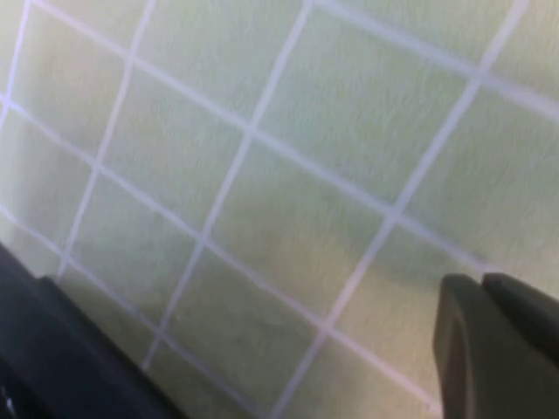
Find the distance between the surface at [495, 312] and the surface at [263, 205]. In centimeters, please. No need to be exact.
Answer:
9 centimeters
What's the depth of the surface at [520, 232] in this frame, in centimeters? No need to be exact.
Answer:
13 centimeters
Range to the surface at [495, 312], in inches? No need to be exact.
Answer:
4 inches
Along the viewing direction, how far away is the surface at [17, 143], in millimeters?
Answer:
212 millimeters
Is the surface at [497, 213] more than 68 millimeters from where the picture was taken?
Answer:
Yep
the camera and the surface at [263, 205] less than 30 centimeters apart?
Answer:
Yep
